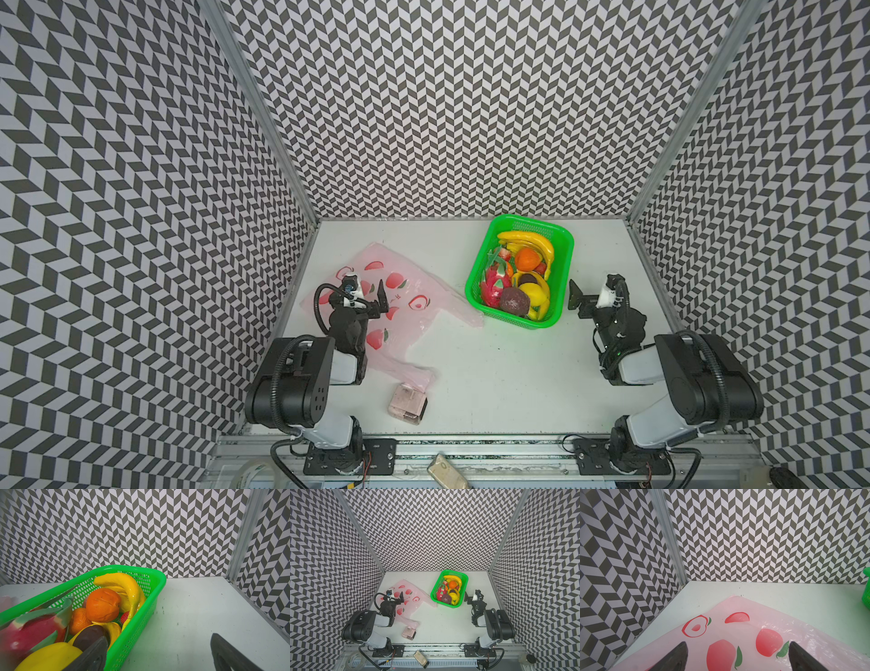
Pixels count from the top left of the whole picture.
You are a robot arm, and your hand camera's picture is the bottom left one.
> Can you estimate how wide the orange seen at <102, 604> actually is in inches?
2.8 in
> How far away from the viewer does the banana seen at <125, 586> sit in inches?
9.5 in
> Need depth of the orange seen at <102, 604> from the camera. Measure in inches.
8.4 in
